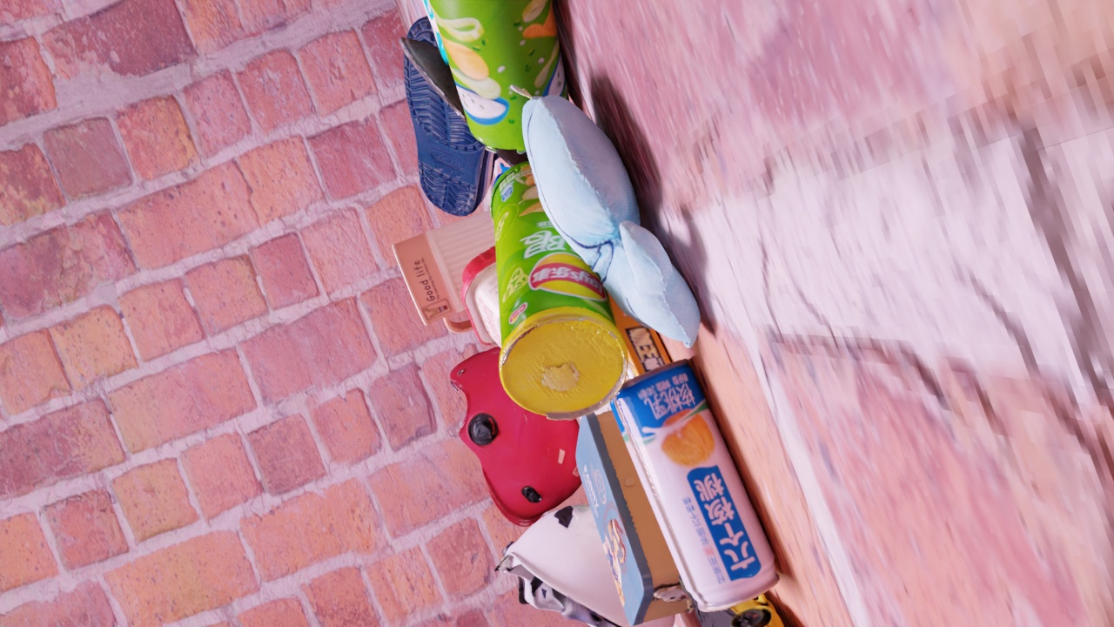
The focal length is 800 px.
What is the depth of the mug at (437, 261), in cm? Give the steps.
Opposite edges: (400, 270), (494, 235)
Real size parallel to the image plane ≈ 9.7 cm
Apparent size = √((494 − 400)² + (270 − 235)²) = 100 px
Distance = focal length × real size ÷ apparent size = 800 × 9.7 ÷ 100 = 77.6 cm
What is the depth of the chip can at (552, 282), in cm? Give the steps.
Opposite edges: (500, 174), (583, 416)
Real size parallel to the image plane ≈ 16.7 cm
Apparent size = √((583 − 500)² + (416 − 174)²) = 256 px
Distance = focal length × real size ÷ apparent size = 800 × 16.7 ÷ 256 = 52.2 cm
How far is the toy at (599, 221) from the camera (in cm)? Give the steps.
Opposite edges: (554, 95), (686, 347)
Real size parallel to the image plane ≈ 15.4 cm
Apparent size = √((686 − 554)² + (347 − 95)²) = 284 px
Distance = focal length × real size ÷ apparent size = 800 × 15.4 ÷ 284 = 43.4 cm
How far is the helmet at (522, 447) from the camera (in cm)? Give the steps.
Opposite edges: (478, 352), (558, 506)
Real size parallel to the image plane ≈ 22.3 cm
Apparent size = √((558 − 478)² + (506 − 352)²) = 174 px
Distance = focal length × real size ÷ apparent size = 800 × 22.3 ÷ 174 = 102.5 cm
